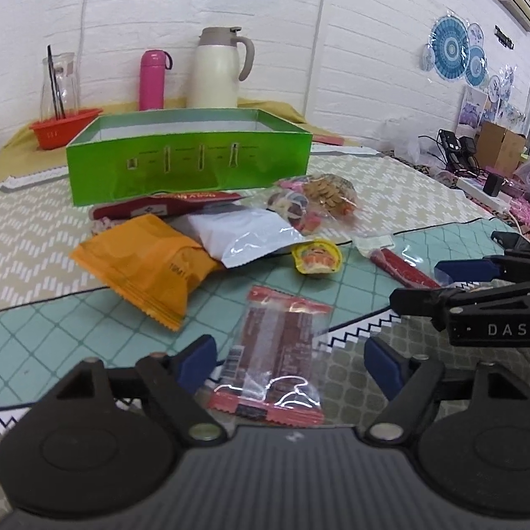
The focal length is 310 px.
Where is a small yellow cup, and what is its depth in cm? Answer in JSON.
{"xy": [316, 260], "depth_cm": 22.0}
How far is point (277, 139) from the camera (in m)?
0.33
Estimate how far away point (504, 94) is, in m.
1.30
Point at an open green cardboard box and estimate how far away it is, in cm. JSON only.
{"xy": [188, 165], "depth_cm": 30.1}
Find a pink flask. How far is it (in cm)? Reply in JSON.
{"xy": [152, 80], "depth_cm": 56.7}
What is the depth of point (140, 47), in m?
0.55
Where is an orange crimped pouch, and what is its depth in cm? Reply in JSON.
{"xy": [151, 269], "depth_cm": 15.0}
